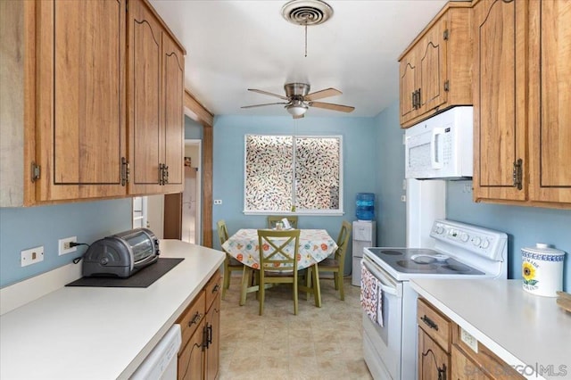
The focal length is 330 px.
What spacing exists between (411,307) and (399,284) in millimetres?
147

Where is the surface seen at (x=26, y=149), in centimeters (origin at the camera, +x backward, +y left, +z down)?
(-99, 79, -12)

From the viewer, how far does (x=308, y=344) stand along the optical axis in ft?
9.55

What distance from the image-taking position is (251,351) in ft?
9.16

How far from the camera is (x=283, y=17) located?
2035 mm

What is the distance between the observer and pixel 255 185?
5.10 m

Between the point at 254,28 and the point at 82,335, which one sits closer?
the point at 82,335

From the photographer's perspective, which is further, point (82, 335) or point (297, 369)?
point (297, 369)

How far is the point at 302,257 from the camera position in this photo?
12.0 feet

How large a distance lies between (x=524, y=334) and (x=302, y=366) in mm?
1843

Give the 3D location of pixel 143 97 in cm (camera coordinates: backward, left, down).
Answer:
(-174, 76, -49)

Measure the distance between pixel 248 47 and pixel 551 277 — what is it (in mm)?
2356

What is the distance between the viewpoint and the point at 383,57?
105 inches

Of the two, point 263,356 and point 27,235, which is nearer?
point 27,235

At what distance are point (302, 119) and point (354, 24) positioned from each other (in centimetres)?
294

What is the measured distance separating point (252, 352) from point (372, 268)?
4.26ft

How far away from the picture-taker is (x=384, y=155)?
4.64 meters

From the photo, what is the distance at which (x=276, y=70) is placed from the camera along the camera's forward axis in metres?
3.01

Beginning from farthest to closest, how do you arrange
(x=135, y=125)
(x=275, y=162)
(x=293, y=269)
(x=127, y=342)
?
(x=275, y=162), (x=293, y=269), (x=135, y=125), (x=127, y=342)

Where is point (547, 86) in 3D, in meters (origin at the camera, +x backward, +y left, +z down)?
(-1.24, -1.00, -0.39)

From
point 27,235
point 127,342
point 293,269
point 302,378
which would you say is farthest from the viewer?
point 293,269

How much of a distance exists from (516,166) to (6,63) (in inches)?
75.3

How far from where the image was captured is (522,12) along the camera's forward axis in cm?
137
